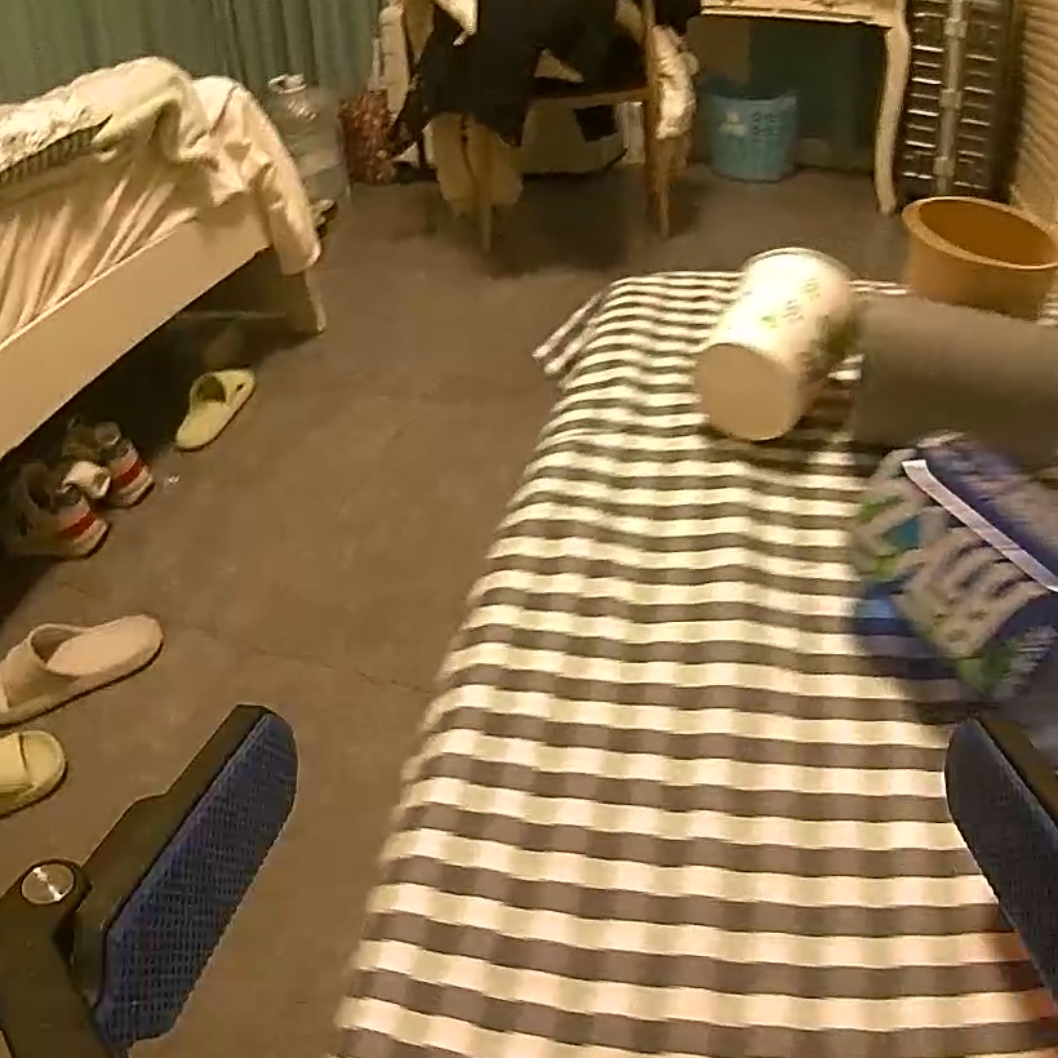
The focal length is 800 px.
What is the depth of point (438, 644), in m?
0.954
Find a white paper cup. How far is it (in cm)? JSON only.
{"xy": [787, 325], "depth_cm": 34.9}
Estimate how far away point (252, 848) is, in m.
0.091
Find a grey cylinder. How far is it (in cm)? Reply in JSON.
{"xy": [995, 378], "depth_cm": 31.5}
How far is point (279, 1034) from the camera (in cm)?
56.1
